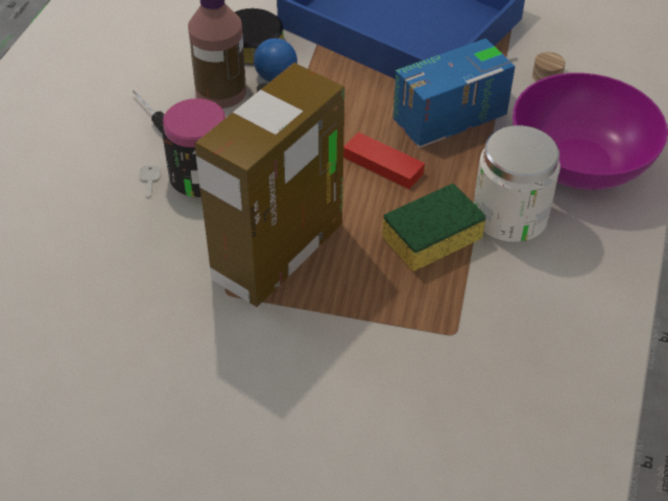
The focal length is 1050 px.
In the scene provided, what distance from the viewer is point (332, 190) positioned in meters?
1.143

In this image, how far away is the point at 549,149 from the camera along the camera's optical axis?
1135 millimetres

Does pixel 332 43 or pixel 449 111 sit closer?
pixel 449 111

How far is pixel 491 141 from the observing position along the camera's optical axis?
1143mm

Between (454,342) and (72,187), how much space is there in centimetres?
48.9

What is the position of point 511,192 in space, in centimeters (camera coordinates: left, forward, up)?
(-19.0, 112.6, 6.2)

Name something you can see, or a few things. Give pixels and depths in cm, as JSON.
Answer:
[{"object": "sponge", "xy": [433, 227], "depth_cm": 115.4}, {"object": "cylinder", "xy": [548, 65], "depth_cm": 136.2}, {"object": "bowl", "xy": [594, 127], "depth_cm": 130.4}, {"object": "key", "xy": [149, 176], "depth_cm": 125.1}]

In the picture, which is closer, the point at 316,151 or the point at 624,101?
the point at 316,151

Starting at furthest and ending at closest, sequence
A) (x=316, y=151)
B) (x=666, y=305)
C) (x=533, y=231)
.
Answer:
(x=666, y=305) → (x=533, y=231) → (x=316, y=151)

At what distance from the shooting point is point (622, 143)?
1284 millimetres

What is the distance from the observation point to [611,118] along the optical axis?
4.258 feet

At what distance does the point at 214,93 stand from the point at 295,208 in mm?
298

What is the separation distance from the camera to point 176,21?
1.461 metres

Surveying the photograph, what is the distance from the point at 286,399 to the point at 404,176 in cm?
32.6

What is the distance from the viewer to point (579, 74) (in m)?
1.289

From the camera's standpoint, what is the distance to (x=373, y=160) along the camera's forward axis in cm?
125.2

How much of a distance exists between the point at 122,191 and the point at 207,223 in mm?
205

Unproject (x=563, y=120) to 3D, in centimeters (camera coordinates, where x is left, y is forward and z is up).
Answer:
(-28.4, 130.7, 16.1)
